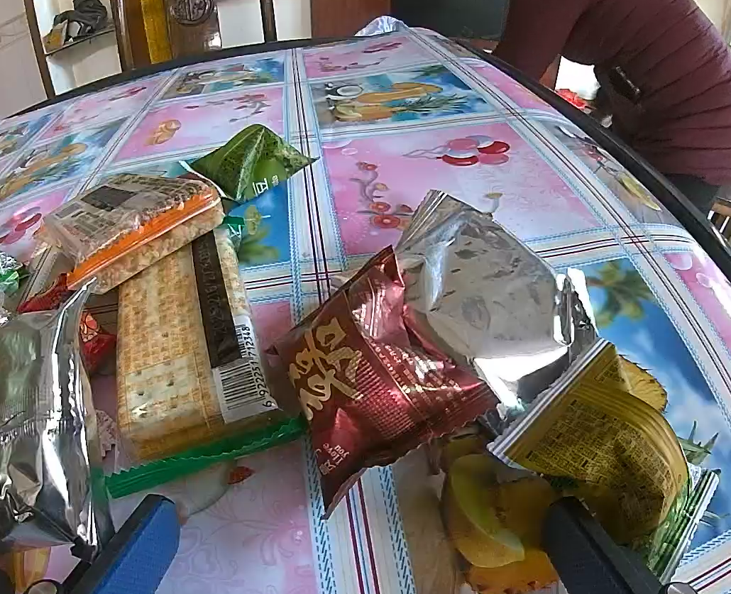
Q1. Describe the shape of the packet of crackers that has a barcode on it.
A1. It is a long, flat rectangular block.

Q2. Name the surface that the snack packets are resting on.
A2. A table with a patterned tablecloth

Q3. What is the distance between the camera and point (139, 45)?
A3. That's 114.1 cm.

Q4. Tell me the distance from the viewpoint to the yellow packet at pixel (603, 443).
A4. 9.2 cm from the camera.

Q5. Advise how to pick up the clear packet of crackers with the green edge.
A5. Grip it gently by its sides so that the crackers inside don't break.

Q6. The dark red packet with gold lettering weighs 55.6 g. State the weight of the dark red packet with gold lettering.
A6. The dark red packet with gold lettering weighs 55.6 g.

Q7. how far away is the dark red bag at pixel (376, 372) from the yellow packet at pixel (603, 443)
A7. Roughly 6.0 cm in a straight line.

